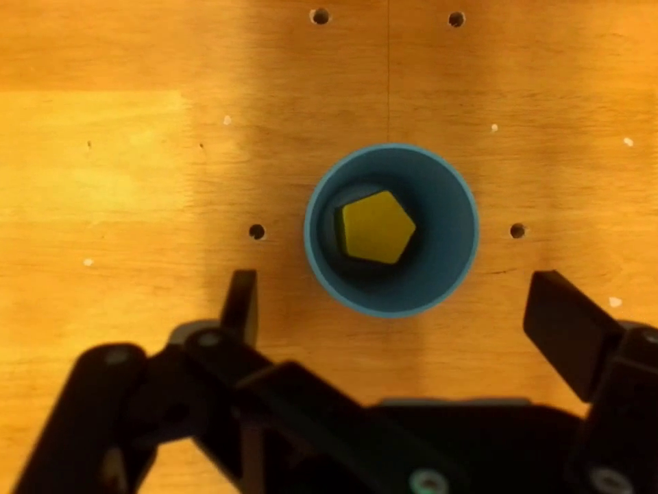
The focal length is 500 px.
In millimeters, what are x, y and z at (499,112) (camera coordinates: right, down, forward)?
(104, -82, 313)

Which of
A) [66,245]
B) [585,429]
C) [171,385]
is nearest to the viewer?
[585,429]

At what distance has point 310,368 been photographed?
12.10 inches

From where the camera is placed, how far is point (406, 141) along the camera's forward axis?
31.2cm

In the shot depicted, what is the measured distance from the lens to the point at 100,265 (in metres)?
0.305

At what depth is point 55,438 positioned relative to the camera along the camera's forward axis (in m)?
0.081

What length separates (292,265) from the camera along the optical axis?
1.009 feet

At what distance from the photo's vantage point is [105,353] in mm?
102

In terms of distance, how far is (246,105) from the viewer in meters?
0.306

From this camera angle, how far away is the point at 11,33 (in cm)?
30.0

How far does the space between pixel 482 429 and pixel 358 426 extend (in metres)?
0.025

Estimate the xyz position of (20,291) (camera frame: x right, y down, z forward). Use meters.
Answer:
(-0.190, 0.027, 0.303)

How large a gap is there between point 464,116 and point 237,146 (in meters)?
0.140

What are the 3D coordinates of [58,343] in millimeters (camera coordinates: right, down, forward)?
(-167, 60, 304)

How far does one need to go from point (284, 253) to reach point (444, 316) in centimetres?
10.5

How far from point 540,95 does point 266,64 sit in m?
0.168

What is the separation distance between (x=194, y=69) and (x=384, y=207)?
148 millimetres

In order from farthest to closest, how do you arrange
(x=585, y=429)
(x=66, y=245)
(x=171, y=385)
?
(x=66, y=245) → (x=171, y=385) → (x=585, y=429)

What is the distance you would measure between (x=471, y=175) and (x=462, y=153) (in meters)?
0.015

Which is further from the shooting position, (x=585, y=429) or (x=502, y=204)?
(x=502, y=204)

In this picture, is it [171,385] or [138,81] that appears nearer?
[171,385]

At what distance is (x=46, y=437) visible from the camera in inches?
3.22

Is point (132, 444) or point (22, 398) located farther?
point (22, 398)
